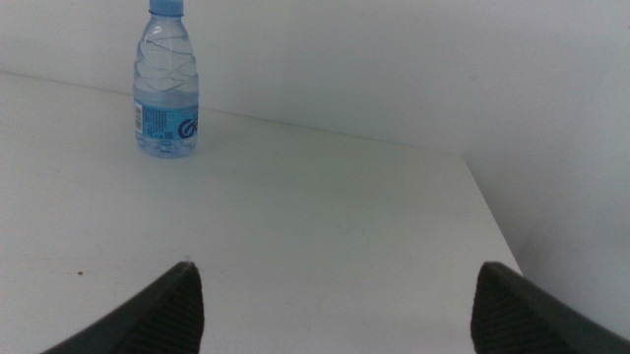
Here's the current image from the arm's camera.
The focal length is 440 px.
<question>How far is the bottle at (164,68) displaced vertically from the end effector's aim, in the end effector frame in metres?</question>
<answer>About 0.017 m up.</answer>
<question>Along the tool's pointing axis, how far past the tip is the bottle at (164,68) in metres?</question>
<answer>0.362 m in the pointing direction.</answer>
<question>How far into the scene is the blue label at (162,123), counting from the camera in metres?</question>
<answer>About 0.479 m from the camera.</answer>
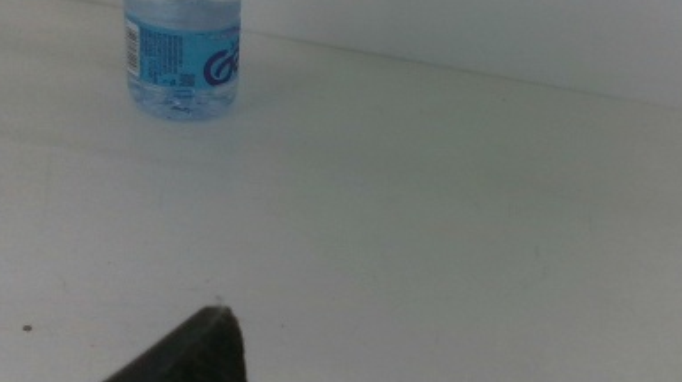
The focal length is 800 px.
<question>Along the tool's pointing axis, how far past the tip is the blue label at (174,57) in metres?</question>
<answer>0.369 m in the pointing direction.</answer>
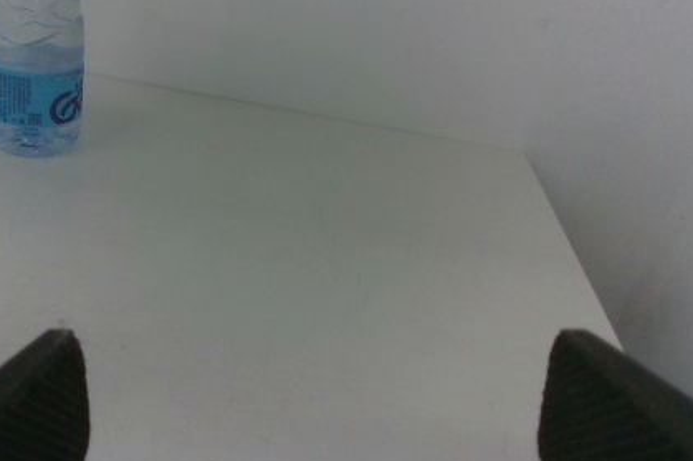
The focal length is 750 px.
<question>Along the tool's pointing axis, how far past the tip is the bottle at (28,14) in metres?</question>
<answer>0.365 m in the pointing direction.</answer>
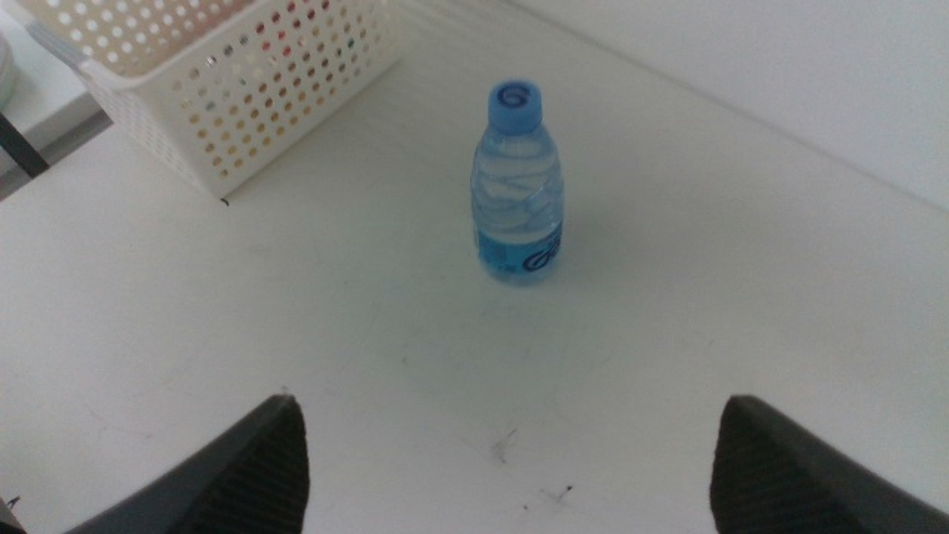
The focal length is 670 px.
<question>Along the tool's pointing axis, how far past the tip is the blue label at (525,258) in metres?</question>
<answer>0.363 m in the pointing direction.</answer>
